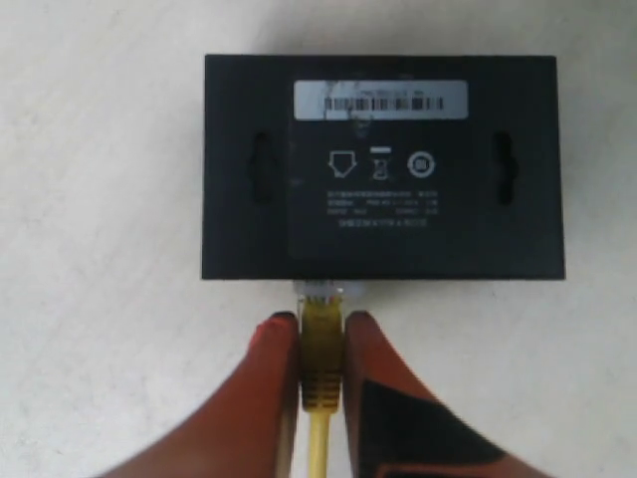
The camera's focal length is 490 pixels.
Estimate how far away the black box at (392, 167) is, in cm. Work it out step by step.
Real span ≈ 8.2 cm
Edges: (206, 166), (560, 169)
Apparent span = √((560 − 206)² + (169 − 166)²) = 354 px
Distance = focal length × real span ÷ apparent span = 490 × 8.2 ÷ 354 = 11.4 cm
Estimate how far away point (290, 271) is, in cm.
10.9
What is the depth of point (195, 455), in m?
0.06
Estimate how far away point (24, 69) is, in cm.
14.5
